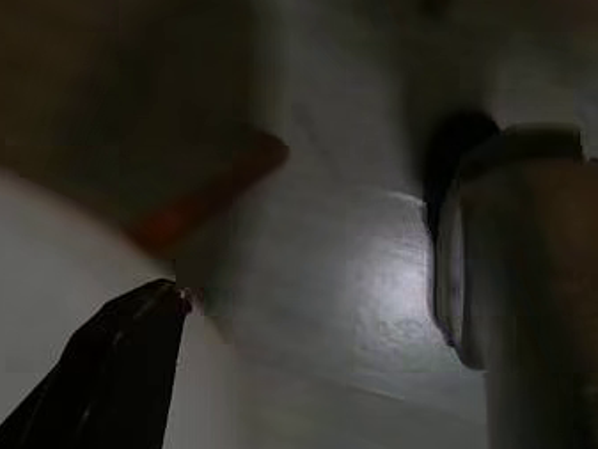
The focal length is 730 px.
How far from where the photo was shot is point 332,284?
63.2cm

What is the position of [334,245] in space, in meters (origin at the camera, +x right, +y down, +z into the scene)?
(0.031, 0.018, 0.621)

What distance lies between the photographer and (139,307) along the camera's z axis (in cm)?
9.7

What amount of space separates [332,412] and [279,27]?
0.340 metres

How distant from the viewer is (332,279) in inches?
24.84

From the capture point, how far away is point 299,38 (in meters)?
0.592

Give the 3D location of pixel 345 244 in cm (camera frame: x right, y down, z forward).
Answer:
(4.0, 1.7, 62.0)

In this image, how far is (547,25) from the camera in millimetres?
565

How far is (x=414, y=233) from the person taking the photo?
0.618 metres

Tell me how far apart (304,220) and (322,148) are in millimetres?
63

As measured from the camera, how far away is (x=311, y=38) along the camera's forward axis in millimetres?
590

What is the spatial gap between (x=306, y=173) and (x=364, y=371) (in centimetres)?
18.6

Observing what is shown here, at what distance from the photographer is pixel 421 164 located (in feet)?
1.980

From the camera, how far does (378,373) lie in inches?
25.41

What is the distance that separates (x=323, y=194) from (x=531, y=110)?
18.3 cm

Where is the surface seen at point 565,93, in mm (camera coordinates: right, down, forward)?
(216, -107, 573)

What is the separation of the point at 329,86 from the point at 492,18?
14.1 centimetres
